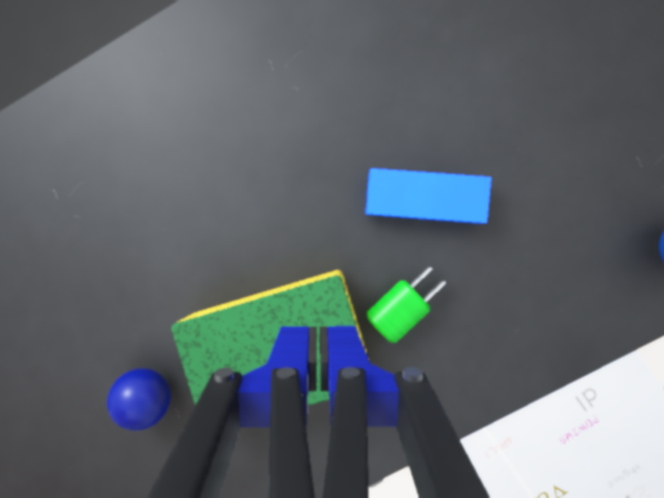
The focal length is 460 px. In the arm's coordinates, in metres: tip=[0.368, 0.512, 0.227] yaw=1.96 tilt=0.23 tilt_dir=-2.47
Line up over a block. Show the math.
Block: at (428, 195)
Going straight down, the gripper lands at: (332, 288)
Gap right in the picture ≈ 0.060 m
Gap up in the picture ≈ 0.057 m
Picture right, in the arm's axes = (cos(yaw), sin(yaw)) = (cos(1.96), sin(1.96)) = (-0.379, 0.925)
Picture up, in the arm's axes = (-sin(yaw), cos(yaw)) = (-0.925, -0.379)
Move = gap right × picture right + gap up × picture up = 0.060 × (-0.379, 0.925) + 0.057 × (-0.925, -0.379) = (-0.075, 0.034) m
New position = tip + move = (0.368, 0.512) + (-0.075, 0.034) = (0.293, 0.546) m
Length of the move = √((-0.075)² + 0.034²) = 0.082 m
Lined up before the move (within 0.02 m)? 0.082 ≥ 0.02, so no
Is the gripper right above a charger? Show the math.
Charger: at (400, 309)
Going straight down, the gripper lands at: (332, 288)
Gap right in the picture ≈ 0.044 m
Gap up in the picture ≈ -0.015 m
Picture right, in the arm's axes = (cos(yaw), sin(yaw)) = (cos(1.96), sin(1.96)) = (-0.379, 0.925)
Picture up, in the arm's axes = (-sin(yaw), cos(yaw)) = (-0.925, -0.379)
Move = gap right × picture right + gap up × picture up = 0.044 × (-0.379, 0.925) + (-0.015) × (-0.925, -0.379) = (-0.003, 0.046) m
New position = tip + move = (0.368, 0.512) + (-0.003, 0.046) = (0.365, 0.558) m
Length of the move = √((-0.003)² + 0.046²) = 0.046 m
Lined up (within 0.02 m)? 0.046 ≥ 0.02, so no
